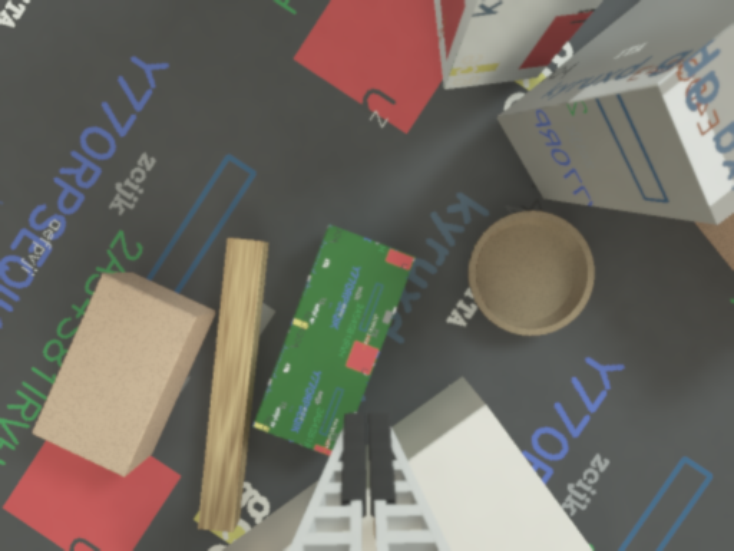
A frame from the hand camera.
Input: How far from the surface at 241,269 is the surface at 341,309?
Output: 57 mm
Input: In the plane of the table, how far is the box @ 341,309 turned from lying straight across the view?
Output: 69 degrees
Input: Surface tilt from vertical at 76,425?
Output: 90 degrees
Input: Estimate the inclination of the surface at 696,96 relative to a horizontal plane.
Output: 19 degrees
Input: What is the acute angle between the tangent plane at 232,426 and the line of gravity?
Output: 90 degrees
